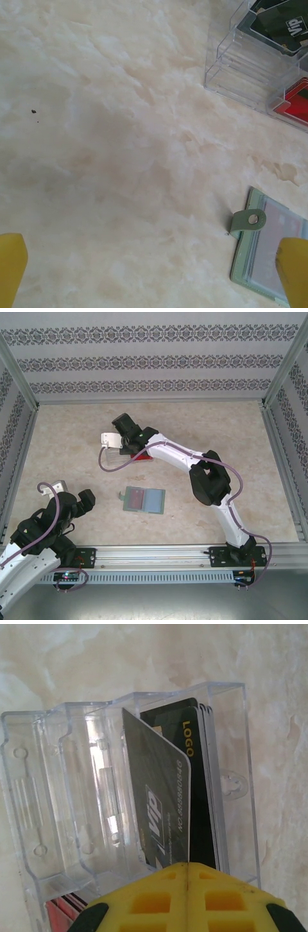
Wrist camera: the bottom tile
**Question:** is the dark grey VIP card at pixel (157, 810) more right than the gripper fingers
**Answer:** Nope

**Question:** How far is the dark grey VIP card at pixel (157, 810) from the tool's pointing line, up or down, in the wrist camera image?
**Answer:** 0.010 m up

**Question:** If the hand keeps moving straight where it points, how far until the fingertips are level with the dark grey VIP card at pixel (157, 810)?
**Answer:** Approximately 0.029 m

